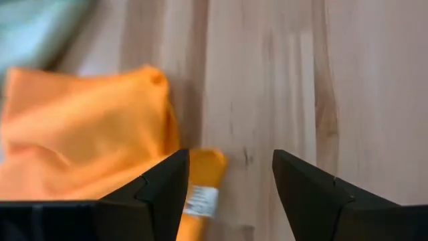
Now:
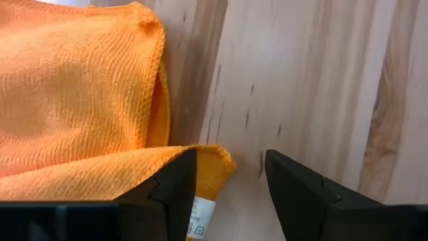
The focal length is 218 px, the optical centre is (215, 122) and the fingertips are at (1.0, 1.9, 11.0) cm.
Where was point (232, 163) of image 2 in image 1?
[225, 158]
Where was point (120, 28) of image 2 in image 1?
[138, 83]
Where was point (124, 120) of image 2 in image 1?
[148, 141]
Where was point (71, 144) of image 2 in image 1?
[115, 161]
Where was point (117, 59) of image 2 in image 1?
[139, 103]
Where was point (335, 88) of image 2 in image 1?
[286, 96]
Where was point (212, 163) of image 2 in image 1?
[210, 159]
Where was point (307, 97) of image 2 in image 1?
[268, 105]
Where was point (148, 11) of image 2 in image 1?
[154, 70]
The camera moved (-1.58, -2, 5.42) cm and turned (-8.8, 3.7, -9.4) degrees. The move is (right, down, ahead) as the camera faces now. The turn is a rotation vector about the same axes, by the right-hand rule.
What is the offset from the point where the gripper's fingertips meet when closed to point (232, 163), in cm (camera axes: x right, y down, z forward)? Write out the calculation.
Match in image 1: (225, 158)
Lens distortion: small
Without the rotation = (225, 158) rotated by (8.8, -3.7, 9.4) degrees = (208, 124)
Disparity in y = 124 - 163 = -39 px
Pixels from centre = 124 - 122 = 2 px
Depth = (focal length * move down - pixels from centre * move ahead) / disparity = (218 * (-2) - 2 * 5.42) / (-39) = (-436 - 10.84) / (-39) = -446.84 / (-39) = 11.5 cm
Right of the camera = (x - centre x) * depth / focal length = (232 - 215) * 11.5 / 218 = 0.9 cm
Down from the camera = (y - centre y) * depth / focal length = (163 - 122) * 11.5 / 218 = 2.2 cm
Offset = (right, down, depth) - fingertips = (0.9, 2.2, 11.5) - (1.0, 1.9, 11.0) = (-0.1, 0.3, 0.5) cm
Would closing now pinch that exact spot? yes
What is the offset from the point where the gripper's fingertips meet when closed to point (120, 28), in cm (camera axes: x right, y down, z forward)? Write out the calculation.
Match in image 1: (138, 83)
Lens distortion: small
Without the rotation = (138, 83) rotated by (8.8, -3.7, 9.4) degrees = (129, 31)
Disparity in x = 129 - 120 = 9 px, too small to triangulate
Depth ≈ 12.1 cm
Right of the camera ≈ -5.4 cm
Down from the camera ≈ -5.3 cm
Offset = (right, down, depth) - fingertips = (-5.4, -5.3, 12.1) - (1.0, 1.9, 11.0) = (-6.4, -7.2, 1.1) cm
Would closing now pinch that exact spot? no
